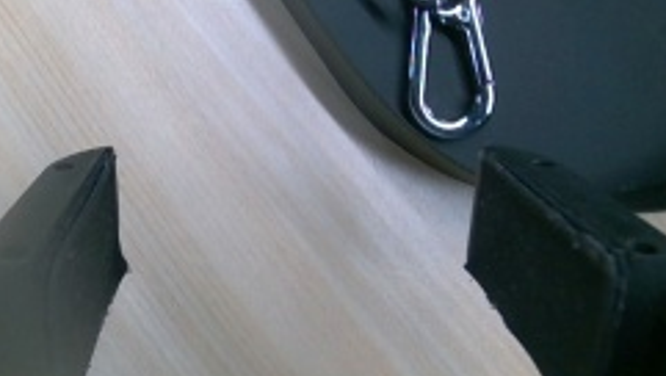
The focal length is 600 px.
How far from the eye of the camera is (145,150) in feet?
0.532

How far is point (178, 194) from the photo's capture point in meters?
0.164

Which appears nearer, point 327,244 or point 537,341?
point 537,341

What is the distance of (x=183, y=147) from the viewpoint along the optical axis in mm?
164

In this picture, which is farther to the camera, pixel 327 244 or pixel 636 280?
pixel 327 244

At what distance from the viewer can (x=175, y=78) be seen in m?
0.162

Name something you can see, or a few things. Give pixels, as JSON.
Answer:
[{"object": "key ring", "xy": [446, 56]}]

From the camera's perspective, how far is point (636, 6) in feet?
0.582

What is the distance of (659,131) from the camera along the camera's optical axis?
7.11 inches

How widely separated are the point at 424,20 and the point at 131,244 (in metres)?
0.102

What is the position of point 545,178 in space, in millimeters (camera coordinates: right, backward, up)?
(31, -94, 2)

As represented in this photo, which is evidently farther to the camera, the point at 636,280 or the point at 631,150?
the point at 631,150

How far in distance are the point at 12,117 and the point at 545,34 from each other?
0.495 feet

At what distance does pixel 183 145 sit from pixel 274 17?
0.144 feet

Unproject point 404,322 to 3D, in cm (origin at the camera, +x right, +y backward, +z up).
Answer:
(1.9, -17.4, -3.7)

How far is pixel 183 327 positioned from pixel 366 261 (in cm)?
5.4

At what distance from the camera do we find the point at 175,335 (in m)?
0.166

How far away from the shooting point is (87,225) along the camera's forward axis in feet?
0.269
